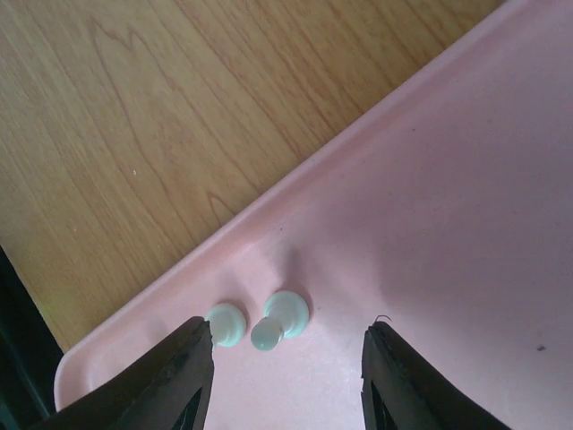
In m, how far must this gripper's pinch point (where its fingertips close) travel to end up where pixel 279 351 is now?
0.03

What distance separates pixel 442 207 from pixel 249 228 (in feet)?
0.20

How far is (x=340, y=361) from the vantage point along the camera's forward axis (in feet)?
0.39

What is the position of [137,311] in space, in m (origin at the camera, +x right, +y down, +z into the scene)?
(-0.059, 0.038, 0.138)

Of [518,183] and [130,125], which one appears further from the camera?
[130,125]

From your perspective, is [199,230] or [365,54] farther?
[199,230]

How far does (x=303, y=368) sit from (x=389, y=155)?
7.8 centimetres

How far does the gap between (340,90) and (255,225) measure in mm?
51

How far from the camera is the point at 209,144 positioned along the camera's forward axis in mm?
127

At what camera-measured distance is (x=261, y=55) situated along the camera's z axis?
0.376ft

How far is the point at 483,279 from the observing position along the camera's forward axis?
0.10 meters

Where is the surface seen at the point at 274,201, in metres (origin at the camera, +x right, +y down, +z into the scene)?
(-0.004, -0.004, 0.111)

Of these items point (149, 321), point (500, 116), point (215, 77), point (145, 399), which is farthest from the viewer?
point (149, 321)

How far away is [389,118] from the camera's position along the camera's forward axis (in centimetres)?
9.6

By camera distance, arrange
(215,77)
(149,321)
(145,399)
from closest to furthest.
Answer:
(145,399) → (215,77) → (149,321)

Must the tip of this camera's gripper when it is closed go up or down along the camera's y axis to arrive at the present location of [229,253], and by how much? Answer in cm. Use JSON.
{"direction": "up", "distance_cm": 2.0}

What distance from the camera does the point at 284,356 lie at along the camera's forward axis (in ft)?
0.41

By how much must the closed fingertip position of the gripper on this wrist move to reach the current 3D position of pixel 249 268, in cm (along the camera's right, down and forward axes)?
(-1.4, -1.5, 2.9)

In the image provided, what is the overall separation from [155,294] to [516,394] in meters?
0.12

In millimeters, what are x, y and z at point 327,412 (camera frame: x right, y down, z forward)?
(14, 69, 122)

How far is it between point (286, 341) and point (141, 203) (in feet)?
0.26

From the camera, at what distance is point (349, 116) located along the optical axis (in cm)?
10.8

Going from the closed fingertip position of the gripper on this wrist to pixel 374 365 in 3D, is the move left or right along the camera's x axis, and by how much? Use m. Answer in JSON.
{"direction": "right", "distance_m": 0.021}

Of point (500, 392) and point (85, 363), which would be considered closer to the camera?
point (500, 392)

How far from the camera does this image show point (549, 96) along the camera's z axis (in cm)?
8.7

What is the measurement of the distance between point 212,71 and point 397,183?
0.07m

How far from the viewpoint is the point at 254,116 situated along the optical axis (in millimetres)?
119
